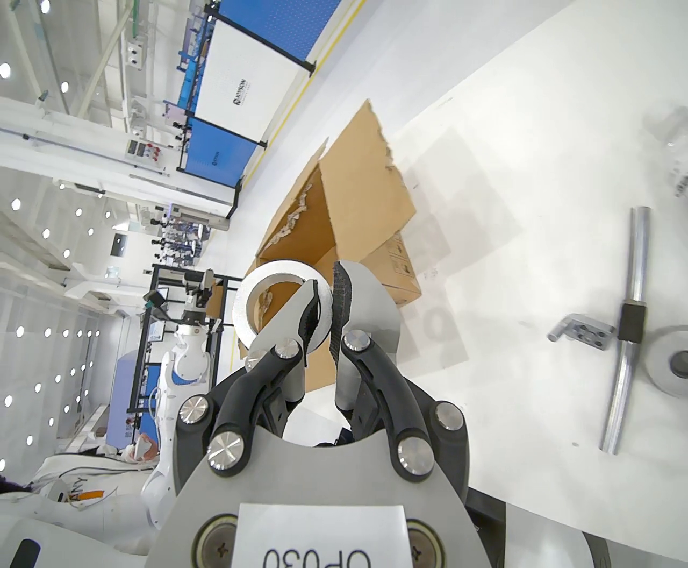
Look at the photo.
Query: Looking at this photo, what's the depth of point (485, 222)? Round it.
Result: Approx. 34 centimeters
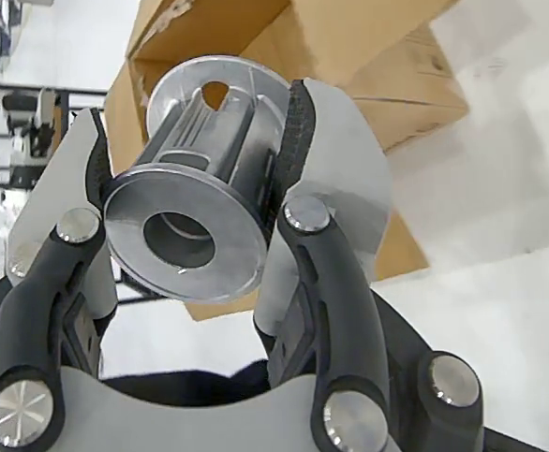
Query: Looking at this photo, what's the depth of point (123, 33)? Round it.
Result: Approx. 270 centimeters
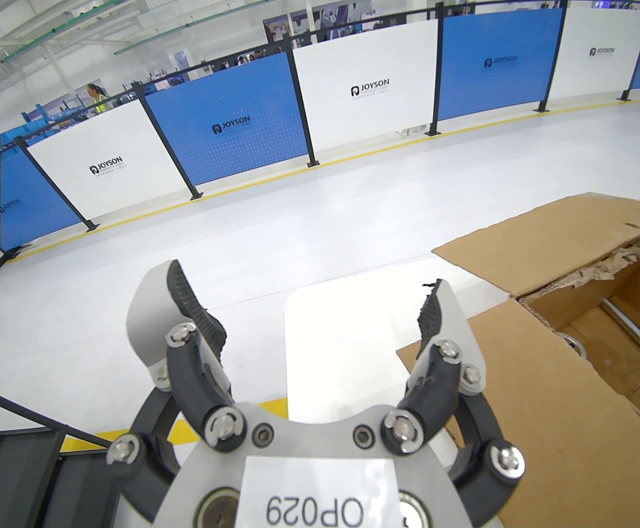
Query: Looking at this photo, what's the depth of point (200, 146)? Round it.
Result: Approx. 249 centimeters
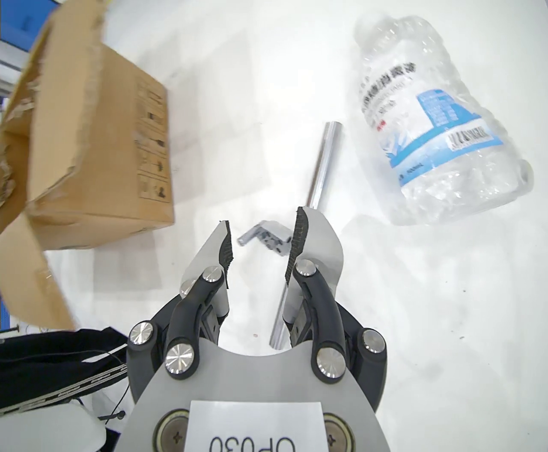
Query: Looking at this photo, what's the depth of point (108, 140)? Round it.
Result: Approx. 25 centimeters
